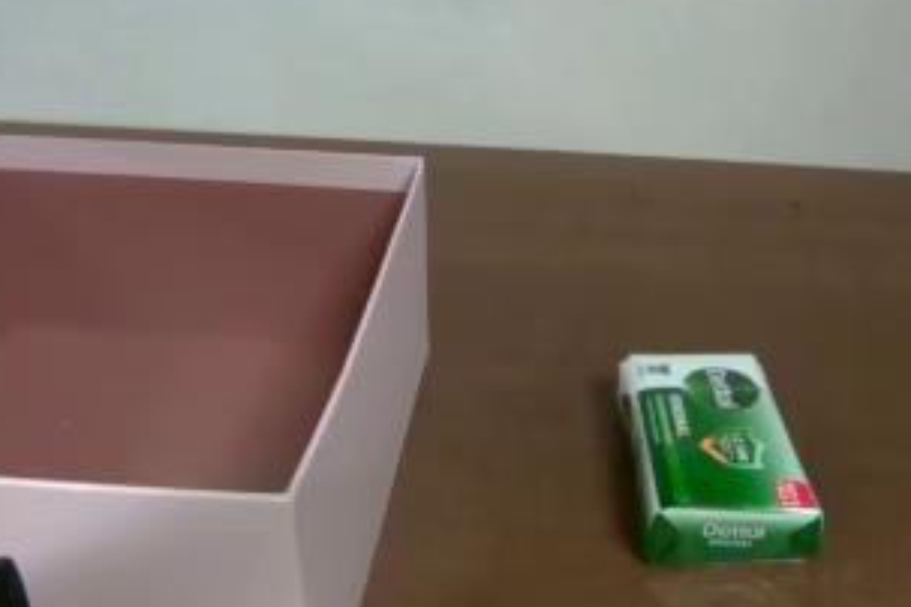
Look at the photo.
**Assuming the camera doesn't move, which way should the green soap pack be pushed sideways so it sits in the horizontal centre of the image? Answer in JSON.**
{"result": "left"}

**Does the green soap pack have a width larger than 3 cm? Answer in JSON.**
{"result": true}

